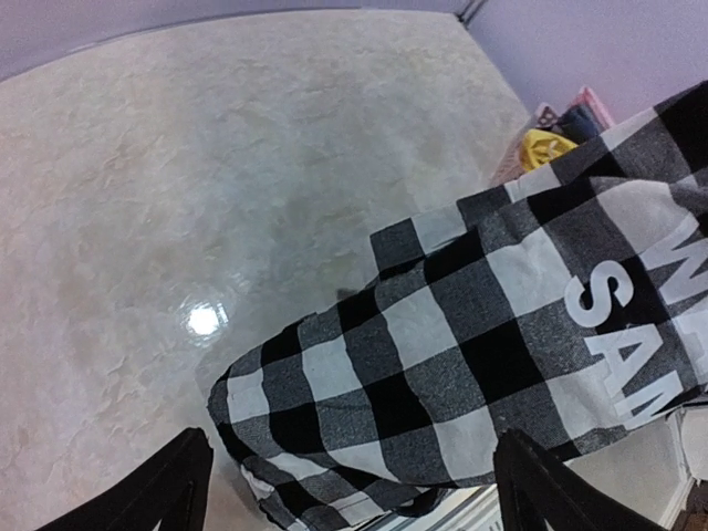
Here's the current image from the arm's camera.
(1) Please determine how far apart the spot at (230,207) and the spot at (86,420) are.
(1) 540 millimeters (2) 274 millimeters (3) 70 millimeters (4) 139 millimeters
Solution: (2) 274 millimeters
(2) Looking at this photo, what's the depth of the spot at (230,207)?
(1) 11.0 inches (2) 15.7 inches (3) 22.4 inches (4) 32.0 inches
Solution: (2) 15.7 inches
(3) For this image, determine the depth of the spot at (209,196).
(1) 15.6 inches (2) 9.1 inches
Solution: (1) 15.6 inches
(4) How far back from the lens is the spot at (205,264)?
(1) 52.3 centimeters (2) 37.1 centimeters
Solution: (2) 37.1 centimeters
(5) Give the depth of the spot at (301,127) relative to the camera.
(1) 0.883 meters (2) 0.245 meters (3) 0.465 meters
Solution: (3) 0.465 meters
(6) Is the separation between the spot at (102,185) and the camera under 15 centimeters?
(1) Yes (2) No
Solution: (2) No
